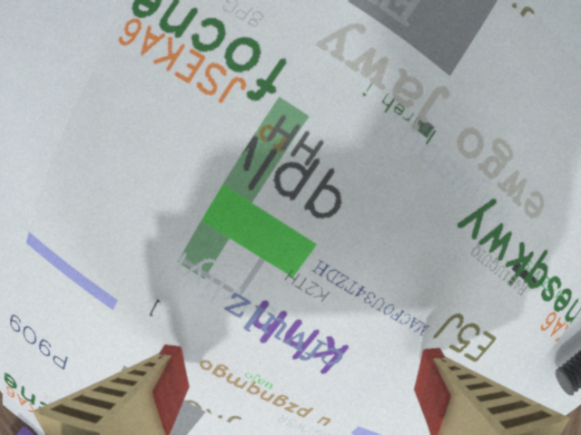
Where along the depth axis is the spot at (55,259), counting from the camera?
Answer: 10.8 centimeters
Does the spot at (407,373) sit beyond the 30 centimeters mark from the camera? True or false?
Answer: false
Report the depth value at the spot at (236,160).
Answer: 9.9 centimeters
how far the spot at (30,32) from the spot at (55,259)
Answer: 8.5 centimeters
